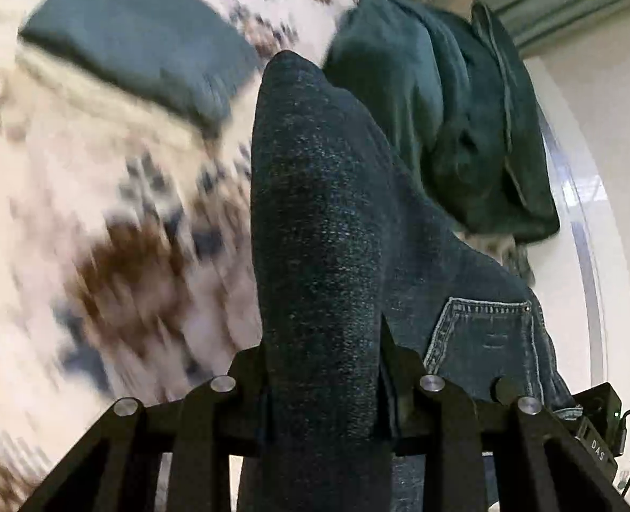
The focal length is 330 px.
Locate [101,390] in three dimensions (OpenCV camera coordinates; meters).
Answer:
(-0.220, 0.142, 0.260)

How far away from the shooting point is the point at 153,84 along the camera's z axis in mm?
287

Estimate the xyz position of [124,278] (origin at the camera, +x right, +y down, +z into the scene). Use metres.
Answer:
(-0.206, 0.028, 0.305)

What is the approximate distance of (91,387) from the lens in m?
0.253

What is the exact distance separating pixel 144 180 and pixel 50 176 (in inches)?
4.66

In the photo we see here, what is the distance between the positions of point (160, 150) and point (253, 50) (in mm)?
197

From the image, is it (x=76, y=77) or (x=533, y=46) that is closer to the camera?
(x=76, y=77)

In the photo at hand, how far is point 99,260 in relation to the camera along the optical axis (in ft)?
0.947

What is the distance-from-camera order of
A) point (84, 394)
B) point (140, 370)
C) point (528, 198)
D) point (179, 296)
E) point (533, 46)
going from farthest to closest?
point (533, 46) > point (528, 198) > point (179, 296) > point (140, 370) > point (84, 394)

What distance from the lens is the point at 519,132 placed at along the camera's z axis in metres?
0.598

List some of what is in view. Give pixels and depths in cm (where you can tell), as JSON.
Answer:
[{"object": "back pocket", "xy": [488, 338]}, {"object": "floral bedspread", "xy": [55, 204], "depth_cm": 25.9}, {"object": "folded teal cloth", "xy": [135, 33], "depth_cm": 25.8}]

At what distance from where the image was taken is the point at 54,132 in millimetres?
259

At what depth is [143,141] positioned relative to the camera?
34.3 centimetres

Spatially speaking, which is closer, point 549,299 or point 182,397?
point 182,397

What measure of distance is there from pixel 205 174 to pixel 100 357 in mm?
262

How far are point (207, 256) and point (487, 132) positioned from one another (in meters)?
0.586

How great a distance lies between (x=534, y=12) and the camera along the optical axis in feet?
2.908

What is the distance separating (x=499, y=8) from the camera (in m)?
0.958
